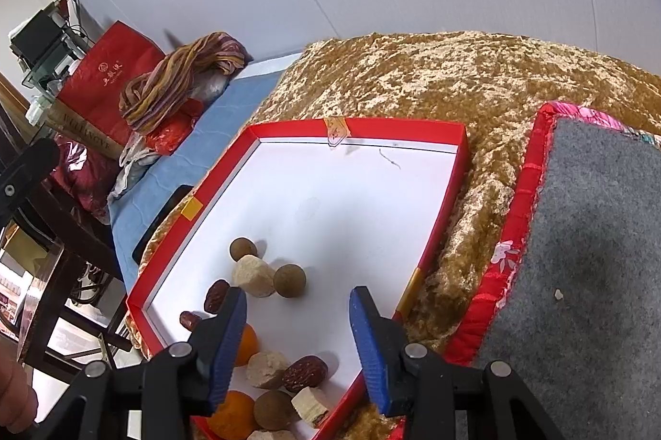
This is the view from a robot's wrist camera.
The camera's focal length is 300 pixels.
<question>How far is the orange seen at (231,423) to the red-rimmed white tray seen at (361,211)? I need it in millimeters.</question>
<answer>Roughly 169 millimeters</answer>
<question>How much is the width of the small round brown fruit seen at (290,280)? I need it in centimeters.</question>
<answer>Roughly 2.2 centimeters</answer>
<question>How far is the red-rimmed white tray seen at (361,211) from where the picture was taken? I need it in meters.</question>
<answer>Roughly 0.215 meters</answer>
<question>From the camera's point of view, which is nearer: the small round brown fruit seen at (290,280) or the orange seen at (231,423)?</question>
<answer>The orange</answer>
